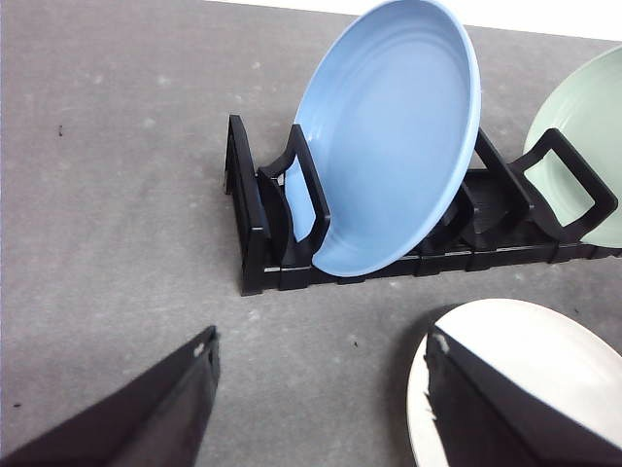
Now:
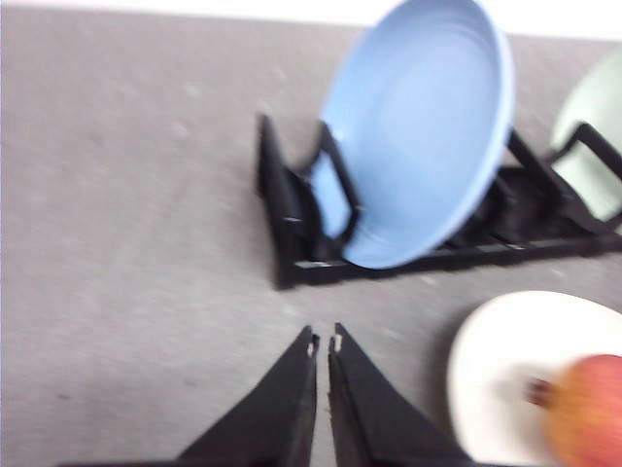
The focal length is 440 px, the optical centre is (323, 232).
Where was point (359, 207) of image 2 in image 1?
[327, 217]
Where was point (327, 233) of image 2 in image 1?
[296, 237]
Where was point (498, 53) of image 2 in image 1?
[466, 67]
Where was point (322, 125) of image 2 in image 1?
[294, 127]
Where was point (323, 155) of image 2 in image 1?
[294, 157]
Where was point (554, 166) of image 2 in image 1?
[524, 172]
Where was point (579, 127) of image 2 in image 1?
[549, 135]
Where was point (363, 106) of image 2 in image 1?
[336, 108]
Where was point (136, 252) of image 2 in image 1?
[98, 253]
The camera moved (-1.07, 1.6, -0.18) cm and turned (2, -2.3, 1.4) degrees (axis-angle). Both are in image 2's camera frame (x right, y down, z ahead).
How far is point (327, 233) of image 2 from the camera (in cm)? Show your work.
In image 1: (296, 237)
Lens distortion: small
With the camera's turn undone = (296, 237) rotated by (-2, 2.3, -1.4) degrees = (314, 253)
Shift in y = 253 - 233 = 20 px
Pixels from centre = 253 - 232 = 21 px
Depth = (focal length × move down - pixels from centre × move ahead) / shift = (440 × 1.6 - 21 × (-0.18)) / 20 = (704 - (-3.78)) / 20 = 707.78 / 20 = 35.4 cm
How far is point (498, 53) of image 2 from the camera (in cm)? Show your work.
In image 1: (466, 67)
Lens distortion: small
With the camera's turn undone = (466, 67) rotated by (-2, 2.3, -1.4) degrees = (480, 79)
Shift in y = 79 - 53 = 26 px
Pixels from centre = 79 - 232 = -153 px
Depth = (focal length × move down - pixels from centre × move ahead) / shift = (440 × 1.6 - (-153) × (-0.18)) / 26 = (704 - 27.54) / 26 = 676.46 / 26 = 26.0 cm
